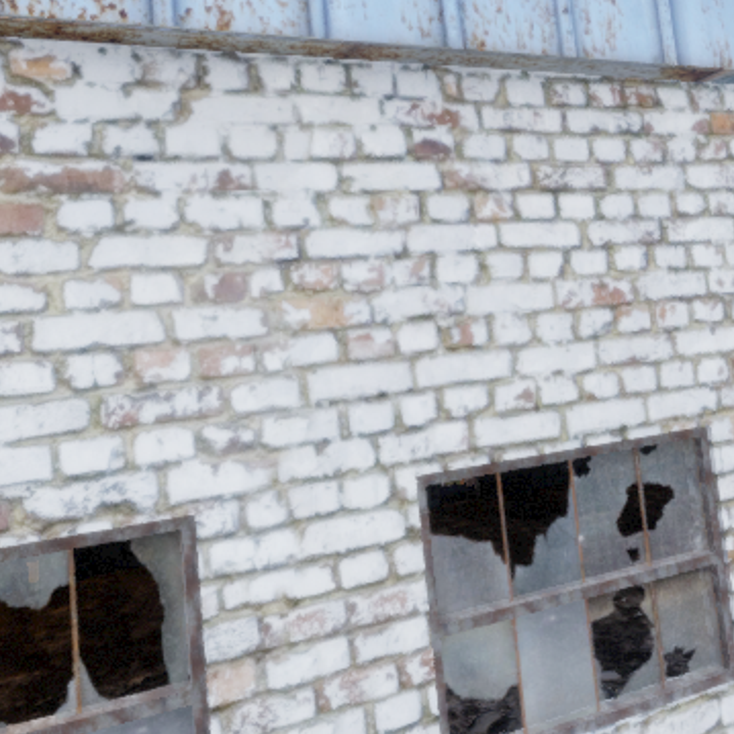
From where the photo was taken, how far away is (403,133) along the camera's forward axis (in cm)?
485

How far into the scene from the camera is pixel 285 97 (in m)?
4.44

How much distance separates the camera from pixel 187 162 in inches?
164

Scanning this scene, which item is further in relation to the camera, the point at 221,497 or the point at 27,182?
the point at 221,497

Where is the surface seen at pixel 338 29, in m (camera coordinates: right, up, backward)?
(-0.20, 2.35, -4.28)

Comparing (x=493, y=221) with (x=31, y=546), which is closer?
(x=31, y=546)

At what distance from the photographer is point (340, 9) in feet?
14.1

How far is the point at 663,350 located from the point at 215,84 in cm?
433

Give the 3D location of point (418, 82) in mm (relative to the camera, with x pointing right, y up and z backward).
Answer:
(390, 2217, -4896)

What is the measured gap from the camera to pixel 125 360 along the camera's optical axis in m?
4.05

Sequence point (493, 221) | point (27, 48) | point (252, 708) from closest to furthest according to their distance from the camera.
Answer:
point (27, 48) → point (252, 708) → point (493, 221)

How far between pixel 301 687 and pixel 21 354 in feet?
9.26

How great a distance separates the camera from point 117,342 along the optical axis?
4.02 meters

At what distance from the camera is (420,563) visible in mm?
4971

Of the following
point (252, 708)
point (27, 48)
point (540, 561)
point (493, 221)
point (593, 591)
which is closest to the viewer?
point (27, 48)

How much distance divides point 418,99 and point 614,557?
388 inches

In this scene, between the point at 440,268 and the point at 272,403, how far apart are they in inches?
64.8

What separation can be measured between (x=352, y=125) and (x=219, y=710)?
4027 mm

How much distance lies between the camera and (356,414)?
473 cm

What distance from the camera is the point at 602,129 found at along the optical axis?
223 inches

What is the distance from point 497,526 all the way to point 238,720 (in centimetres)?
1056

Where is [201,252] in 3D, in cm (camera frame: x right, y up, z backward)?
(-112, 77, -423)

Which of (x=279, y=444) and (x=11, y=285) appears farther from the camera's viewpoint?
(x=279, y=444)
